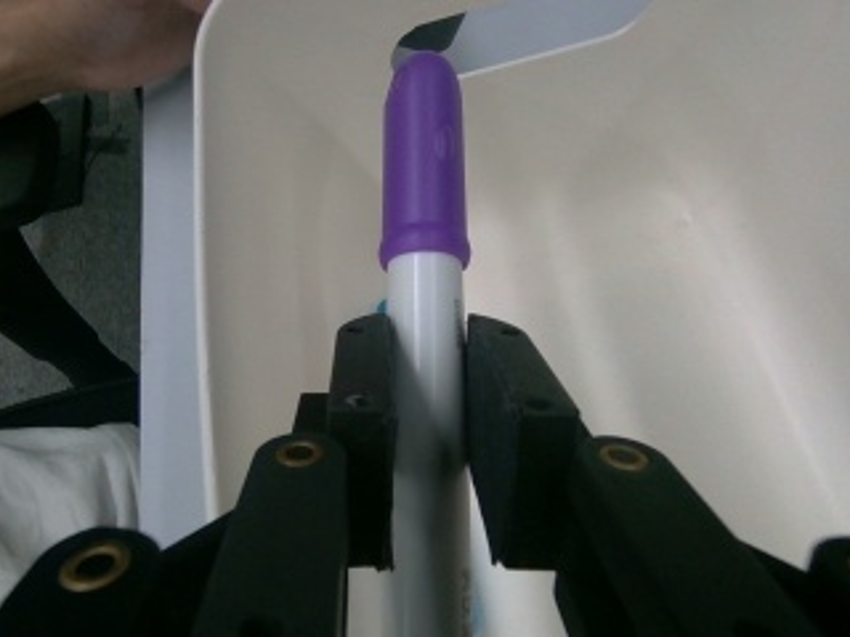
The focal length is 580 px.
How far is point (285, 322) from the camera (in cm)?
15.4
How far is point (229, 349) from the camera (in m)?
0.117
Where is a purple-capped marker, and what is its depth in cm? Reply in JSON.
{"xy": [426, 203], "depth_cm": 11.4}
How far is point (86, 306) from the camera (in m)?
1.127
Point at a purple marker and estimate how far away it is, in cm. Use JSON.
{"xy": [426, 250], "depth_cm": 10.9}
